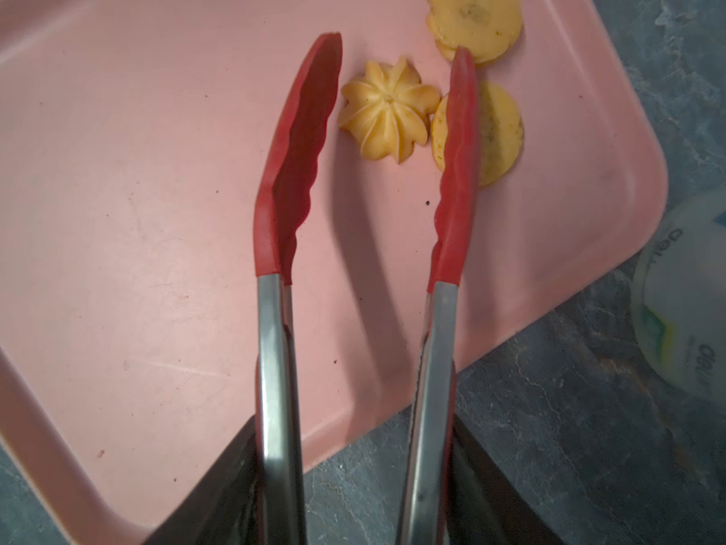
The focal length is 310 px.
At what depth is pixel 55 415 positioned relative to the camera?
0.137m

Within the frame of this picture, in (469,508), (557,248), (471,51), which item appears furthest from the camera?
(557,248)

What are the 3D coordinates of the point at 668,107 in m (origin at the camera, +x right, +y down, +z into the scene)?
(0.151, -0.076, 0.153)

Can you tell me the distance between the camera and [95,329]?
135mm

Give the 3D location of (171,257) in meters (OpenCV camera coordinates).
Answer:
(-0.087, -0.007, 0.136)

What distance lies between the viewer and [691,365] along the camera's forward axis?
0.142 meters

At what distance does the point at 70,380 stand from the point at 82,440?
26 millimetres

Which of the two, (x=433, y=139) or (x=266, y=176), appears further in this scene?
(x=433, y=139)

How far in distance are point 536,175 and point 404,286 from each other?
0.263 feet

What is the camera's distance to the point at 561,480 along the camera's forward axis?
0.536 feet

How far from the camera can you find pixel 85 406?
137mm

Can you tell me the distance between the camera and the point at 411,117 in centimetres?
13.1

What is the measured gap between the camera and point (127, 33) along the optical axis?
12.7 cm

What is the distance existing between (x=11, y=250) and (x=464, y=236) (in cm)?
18.9

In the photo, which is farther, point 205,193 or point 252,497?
point 205,193

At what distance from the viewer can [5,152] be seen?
126 millimetres

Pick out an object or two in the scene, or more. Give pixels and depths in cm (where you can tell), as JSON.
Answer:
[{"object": "pink tray", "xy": [115, 188], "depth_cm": 13.1}, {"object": "white tape roll", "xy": [718, 293]}]

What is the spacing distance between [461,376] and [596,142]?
0.406ft
